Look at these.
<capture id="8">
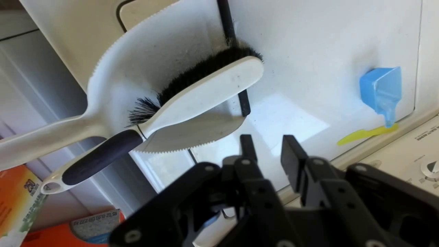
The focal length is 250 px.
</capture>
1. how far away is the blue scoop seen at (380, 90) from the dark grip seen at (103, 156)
About 18.3 in apart.
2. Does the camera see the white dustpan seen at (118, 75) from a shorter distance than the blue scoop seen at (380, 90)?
Yes.
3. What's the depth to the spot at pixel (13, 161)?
About 11.0 in from the camera.
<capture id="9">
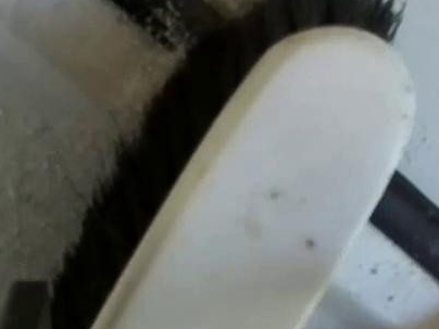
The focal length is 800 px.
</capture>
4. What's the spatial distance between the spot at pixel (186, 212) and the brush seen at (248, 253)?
They're about 0.6 in apart.
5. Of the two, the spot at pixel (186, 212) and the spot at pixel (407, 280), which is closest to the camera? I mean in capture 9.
It looks like the spot at pixel (186, 212) is nearer.
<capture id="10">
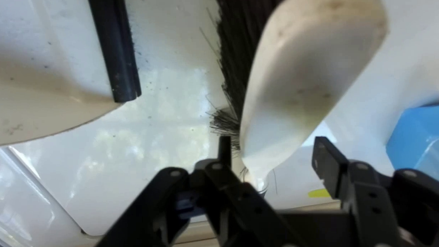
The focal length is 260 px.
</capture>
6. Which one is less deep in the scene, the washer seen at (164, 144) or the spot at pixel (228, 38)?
It's the spot at pixel (228, 38).
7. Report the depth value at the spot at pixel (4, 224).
It's about 11.7 in away.
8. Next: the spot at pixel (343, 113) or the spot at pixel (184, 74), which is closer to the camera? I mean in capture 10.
Pretty sure it's the spot at pixel (184, 74).
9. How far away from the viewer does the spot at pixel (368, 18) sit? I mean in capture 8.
Approximately 17.0 in.
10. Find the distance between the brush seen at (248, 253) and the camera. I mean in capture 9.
It's about 6.5 in away.
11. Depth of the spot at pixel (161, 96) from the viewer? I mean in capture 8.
It's 14.0 in away.
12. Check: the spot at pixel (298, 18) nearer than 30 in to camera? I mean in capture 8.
Yes.
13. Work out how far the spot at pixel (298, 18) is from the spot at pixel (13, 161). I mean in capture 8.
Roughly 16.6 in in a straight line.
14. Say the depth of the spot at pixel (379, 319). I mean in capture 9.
It's roughly 9.9 in from the lens.
